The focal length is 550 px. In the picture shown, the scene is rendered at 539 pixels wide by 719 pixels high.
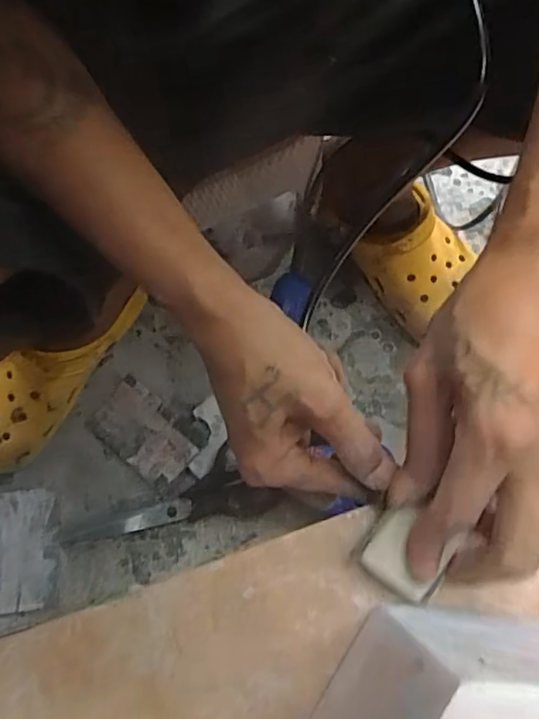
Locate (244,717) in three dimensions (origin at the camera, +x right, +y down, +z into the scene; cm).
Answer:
(-1.2, 17.7, 27.4)

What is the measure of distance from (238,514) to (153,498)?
86 mm

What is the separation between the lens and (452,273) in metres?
0.573

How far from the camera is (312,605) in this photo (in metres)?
0.289

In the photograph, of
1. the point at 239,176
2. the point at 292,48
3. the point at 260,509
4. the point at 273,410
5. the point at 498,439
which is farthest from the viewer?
the point at 260,509

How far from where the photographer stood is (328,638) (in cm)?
28.5

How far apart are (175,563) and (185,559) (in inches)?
0.41

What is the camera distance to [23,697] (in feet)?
0.905

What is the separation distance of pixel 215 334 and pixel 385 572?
0.481ft

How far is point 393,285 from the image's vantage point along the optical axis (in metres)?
0.560

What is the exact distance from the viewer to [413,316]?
22.40 inches

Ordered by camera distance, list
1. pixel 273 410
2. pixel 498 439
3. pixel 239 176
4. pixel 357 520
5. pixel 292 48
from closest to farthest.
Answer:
1. pixel 498 439
2. pixel 273 410
3. pixel 357 520
4. pixel 292 48
5. pixel 239 176

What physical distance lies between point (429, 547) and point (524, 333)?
0.107 m

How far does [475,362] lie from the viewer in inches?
9.10

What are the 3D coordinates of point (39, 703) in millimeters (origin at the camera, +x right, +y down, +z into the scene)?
(-115, 171, 275)

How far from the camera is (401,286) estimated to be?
21.95 inches

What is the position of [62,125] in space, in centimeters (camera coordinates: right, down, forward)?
(-9.6, -10.8, 25.6)

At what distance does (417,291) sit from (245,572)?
0.363 metres

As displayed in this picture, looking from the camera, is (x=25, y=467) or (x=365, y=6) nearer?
(x=365, y=6)

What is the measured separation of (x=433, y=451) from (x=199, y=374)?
0.367m

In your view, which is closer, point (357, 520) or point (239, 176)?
point (357, 520)

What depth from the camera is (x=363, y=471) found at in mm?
283

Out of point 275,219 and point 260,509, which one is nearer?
point 260,509
